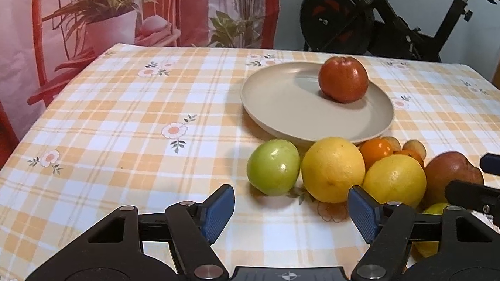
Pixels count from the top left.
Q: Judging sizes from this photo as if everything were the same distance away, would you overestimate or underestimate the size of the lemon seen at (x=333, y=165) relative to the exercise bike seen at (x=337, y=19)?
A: overestimate
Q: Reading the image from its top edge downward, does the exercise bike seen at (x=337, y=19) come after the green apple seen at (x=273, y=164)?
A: no
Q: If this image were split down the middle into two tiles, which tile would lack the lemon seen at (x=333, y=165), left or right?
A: left
